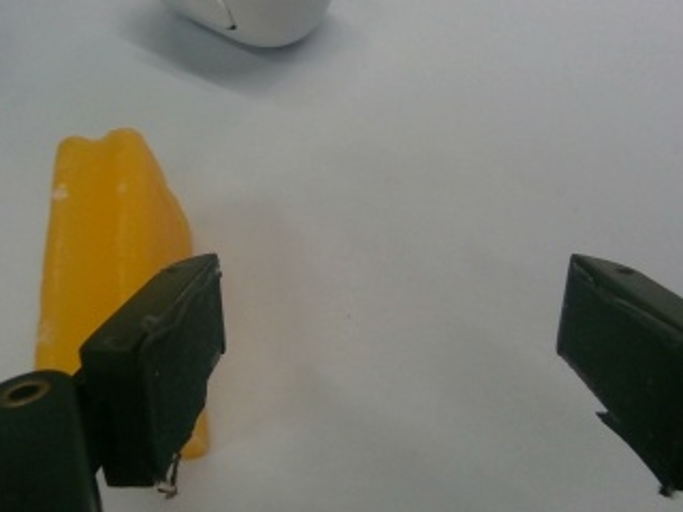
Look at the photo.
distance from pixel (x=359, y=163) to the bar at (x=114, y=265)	14.0 cm
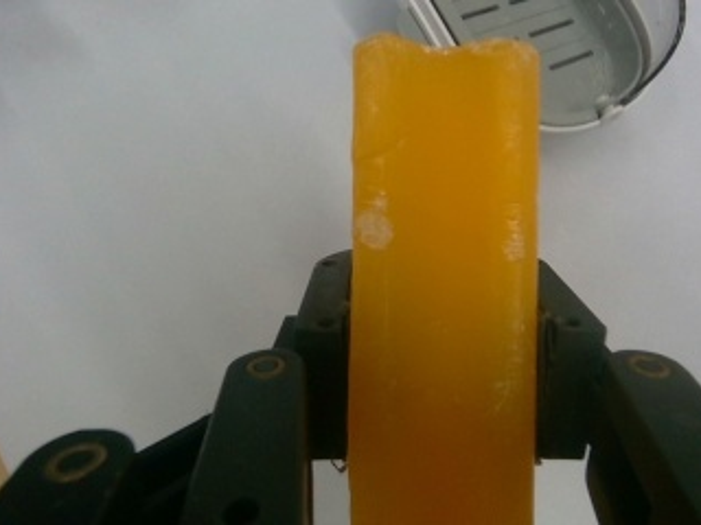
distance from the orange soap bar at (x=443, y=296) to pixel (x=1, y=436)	24.2 cm
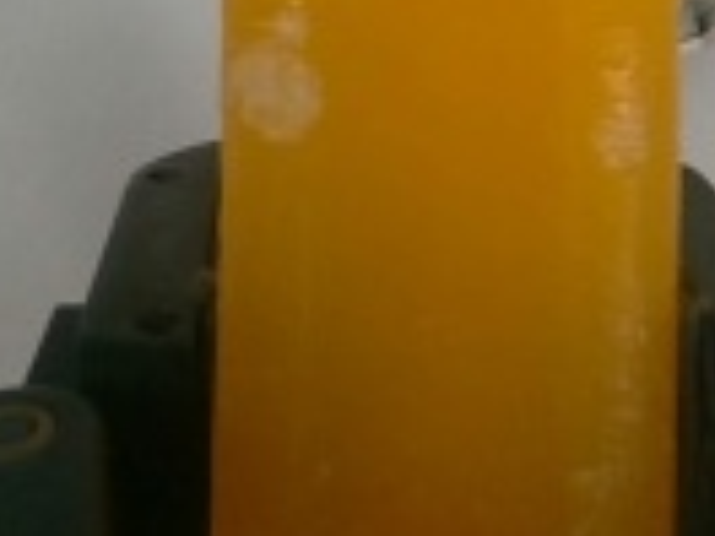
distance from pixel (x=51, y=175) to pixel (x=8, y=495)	16.4 cm
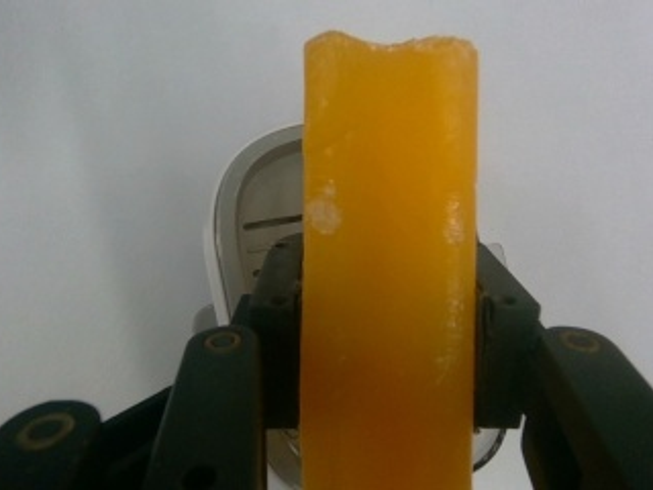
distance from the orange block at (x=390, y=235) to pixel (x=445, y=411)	3.1 cm
